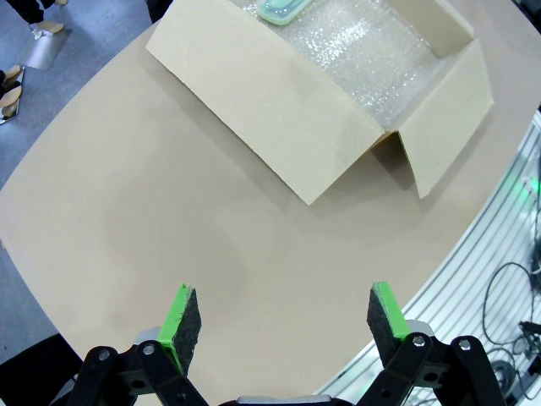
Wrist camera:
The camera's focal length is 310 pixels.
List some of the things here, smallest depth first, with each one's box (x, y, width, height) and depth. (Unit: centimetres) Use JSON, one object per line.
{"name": "cardboard box", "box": [147, 0, 345, 205], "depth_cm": 34.9}
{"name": "clear bubble wrap", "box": [230, 0, 221, 130], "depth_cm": 41.9}

